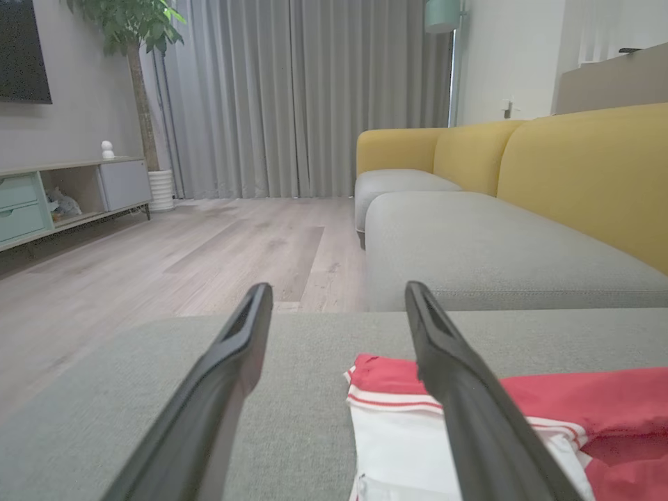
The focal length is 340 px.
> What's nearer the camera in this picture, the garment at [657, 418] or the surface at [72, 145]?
garment at [657, 418]
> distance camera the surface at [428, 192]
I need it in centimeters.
148.4
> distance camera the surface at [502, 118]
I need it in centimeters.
219.5
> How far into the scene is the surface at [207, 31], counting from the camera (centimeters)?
332.0
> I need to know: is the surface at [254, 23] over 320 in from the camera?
no
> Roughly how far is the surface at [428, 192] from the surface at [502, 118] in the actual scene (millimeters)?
1148
